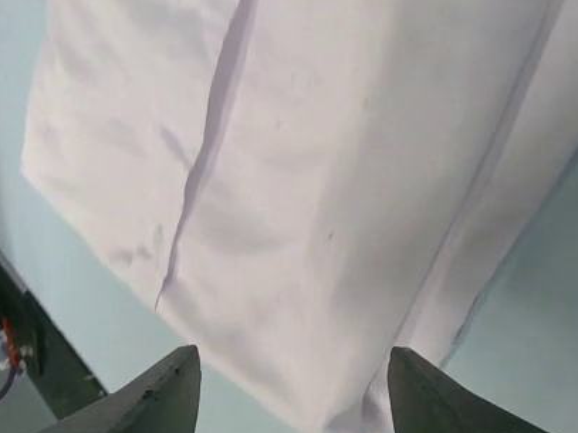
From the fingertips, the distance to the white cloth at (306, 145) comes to 76 mm.
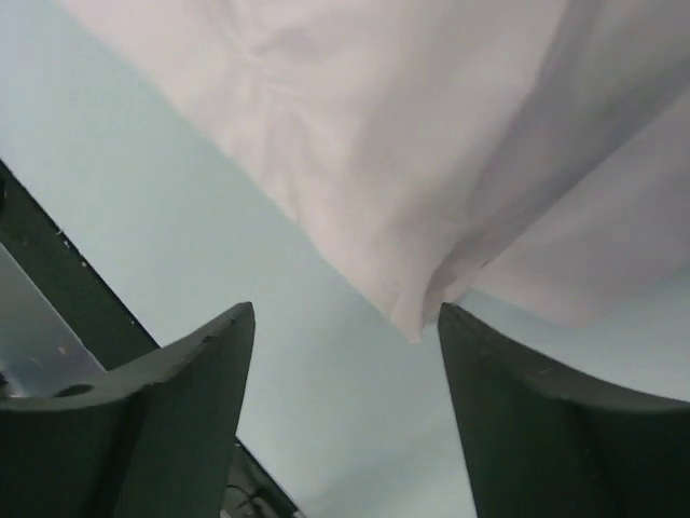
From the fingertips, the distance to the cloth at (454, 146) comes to 80 mm.
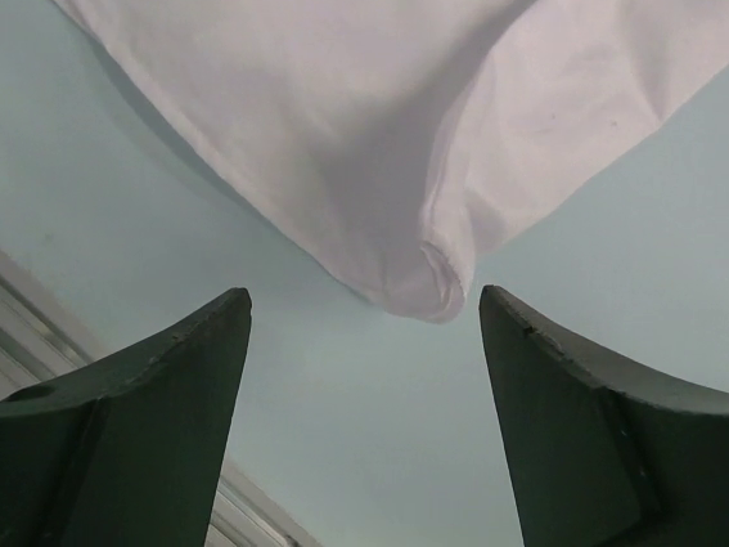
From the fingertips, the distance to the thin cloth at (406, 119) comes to 91 mm.
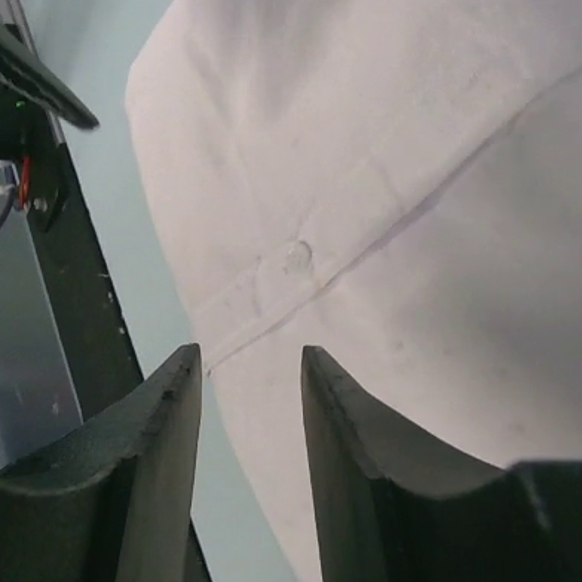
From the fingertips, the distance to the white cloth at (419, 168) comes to 84 mm.
